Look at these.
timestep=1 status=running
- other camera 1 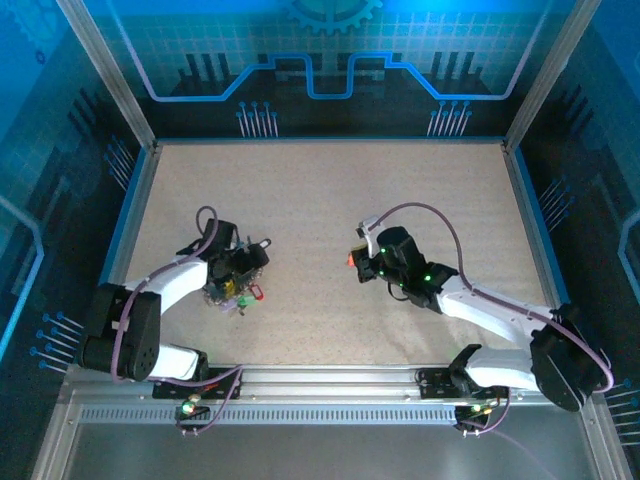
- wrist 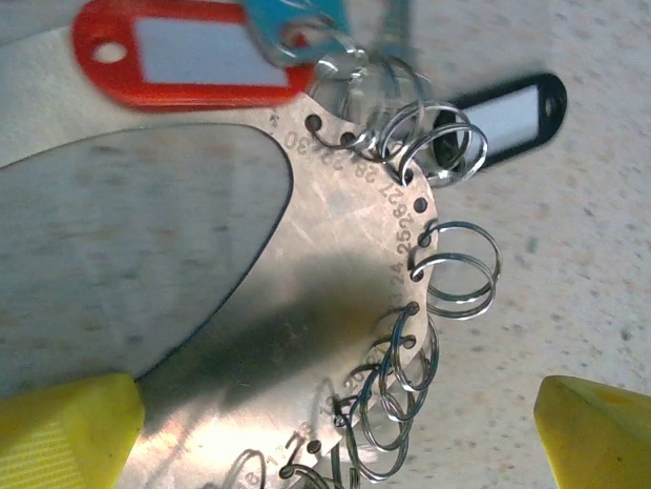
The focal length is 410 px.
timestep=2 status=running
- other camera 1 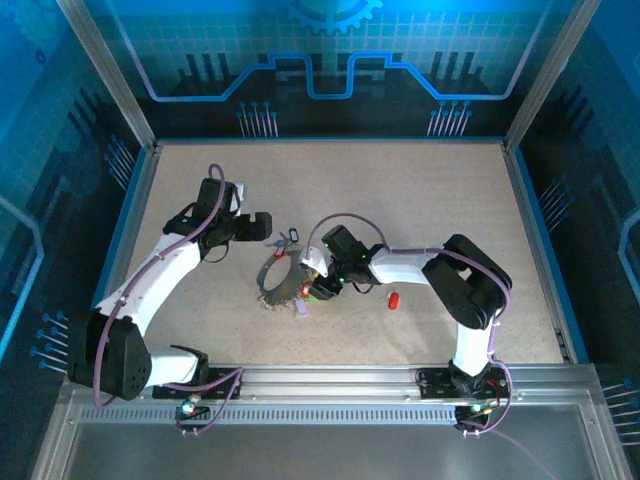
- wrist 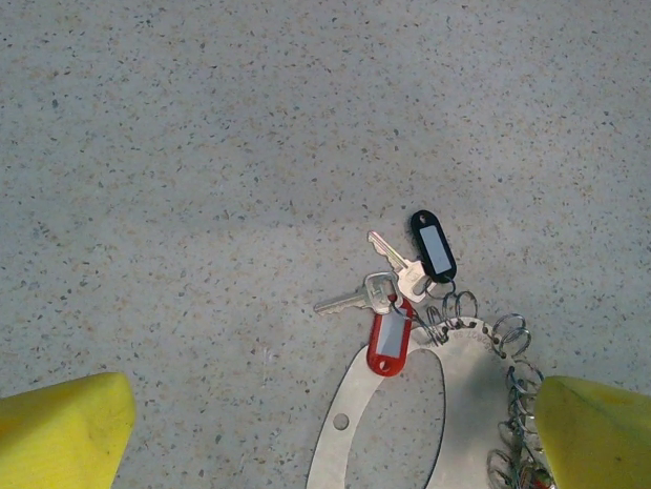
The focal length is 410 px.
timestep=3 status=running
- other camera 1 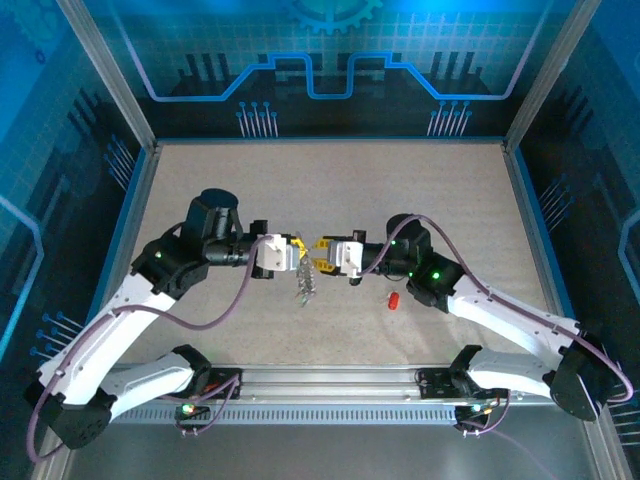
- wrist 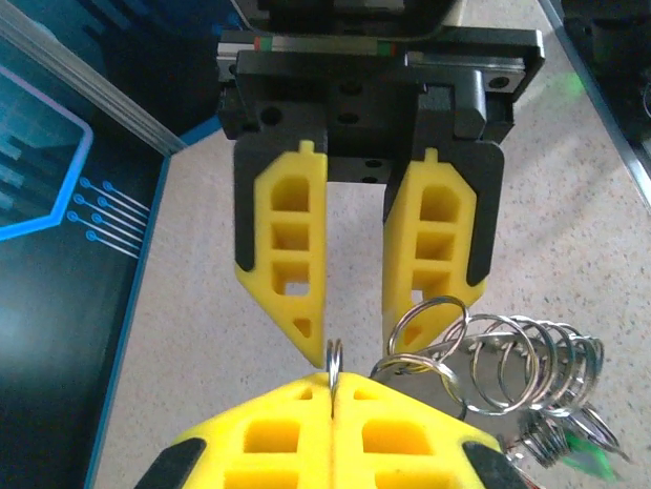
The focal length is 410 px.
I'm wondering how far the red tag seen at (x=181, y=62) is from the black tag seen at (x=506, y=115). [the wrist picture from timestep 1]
That's roughly 8.9 cm.
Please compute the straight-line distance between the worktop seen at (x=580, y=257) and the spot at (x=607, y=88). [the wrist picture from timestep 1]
Roughly 5.6 cm.
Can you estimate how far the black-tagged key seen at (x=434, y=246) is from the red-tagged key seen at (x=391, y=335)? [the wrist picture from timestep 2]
About 6.3 cm, straight-line.
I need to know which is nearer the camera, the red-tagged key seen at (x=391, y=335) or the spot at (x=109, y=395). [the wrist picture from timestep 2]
That would be the spot at (x=109, y=395).
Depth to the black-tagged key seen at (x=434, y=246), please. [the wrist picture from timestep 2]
Estimated at 25.9 cm.
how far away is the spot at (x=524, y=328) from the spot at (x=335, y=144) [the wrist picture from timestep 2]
About 17.1 cm, straight-line.
